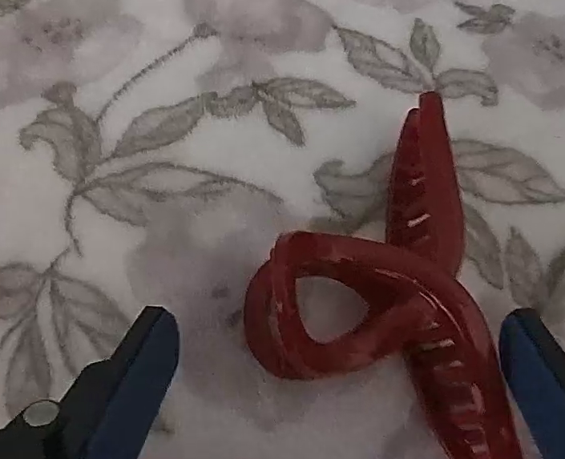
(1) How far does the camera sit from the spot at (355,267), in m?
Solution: 0.113 m
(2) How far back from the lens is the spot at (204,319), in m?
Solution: 0.134 m
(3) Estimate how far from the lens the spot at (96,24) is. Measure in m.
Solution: 0.171 m
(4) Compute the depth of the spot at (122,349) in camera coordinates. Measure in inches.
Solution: 3.8 in
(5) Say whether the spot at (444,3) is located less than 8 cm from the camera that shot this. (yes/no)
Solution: No
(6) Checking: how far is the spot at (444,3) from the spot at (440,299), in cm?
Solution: 14.5 cm
